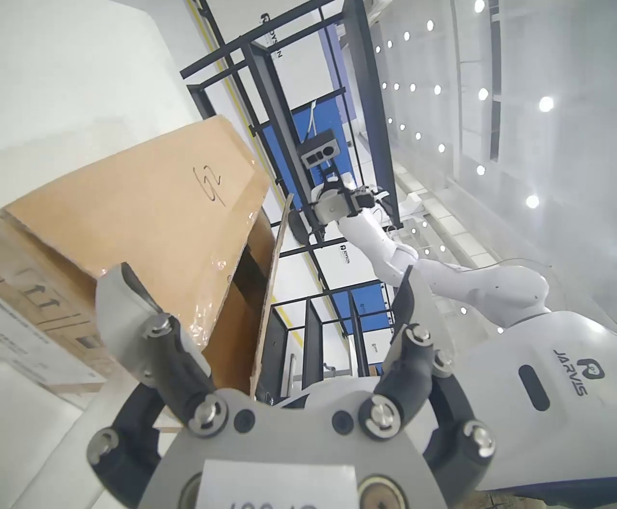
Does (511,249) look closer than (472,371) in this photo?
No

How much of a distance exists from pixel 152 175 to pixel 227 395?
0.171m

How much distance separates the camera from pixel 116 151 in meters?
0.328

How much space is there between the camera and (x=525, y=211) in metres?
3.701

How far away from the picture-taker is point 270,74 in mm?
953

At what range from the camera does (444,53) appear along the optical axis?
3.715m

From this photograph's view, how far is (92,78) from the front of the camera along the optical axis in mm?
306

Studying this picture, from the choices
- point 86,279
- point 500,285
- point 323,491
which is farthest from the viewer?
point 500,285

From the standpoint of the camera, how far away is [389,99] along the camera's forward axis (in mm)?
5149

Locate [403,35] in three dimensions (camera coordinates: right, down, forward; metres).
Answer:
(2.159, -4.417, 4.259)

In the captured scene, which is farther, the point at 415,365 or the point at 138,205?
the point at 138,205

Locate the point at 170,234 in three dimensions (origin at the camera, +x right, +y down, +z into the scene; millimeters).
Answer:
(-91, -18, 168)

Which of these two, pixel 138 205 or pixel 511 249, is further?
pixel 511 249

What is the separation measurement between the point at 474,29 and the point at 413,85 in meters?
1.564

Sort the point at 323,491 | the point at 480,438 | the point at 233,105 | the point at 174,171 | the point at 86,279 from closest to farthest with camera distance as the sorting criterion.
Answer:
the point at 323,491, the point at 480,438, the point at 86,279, the point at 174,171, the point at 233,105

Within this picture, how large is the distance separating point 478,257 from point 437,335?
5576mm

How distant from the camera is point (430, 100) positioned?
446.6 cm

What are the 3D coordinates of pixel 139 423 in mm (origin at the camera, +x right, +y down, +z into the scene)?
(-55, 59, 78)

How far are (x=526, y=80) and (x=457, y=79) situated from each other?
117.7 centimetres

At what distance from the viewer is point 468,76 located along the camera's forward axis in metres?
3.586

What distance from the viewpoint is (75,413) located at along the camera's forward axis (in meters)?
0.210

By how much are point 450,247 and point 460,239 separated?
9.05 inches

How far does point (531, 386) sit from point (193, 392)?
490 millimetres
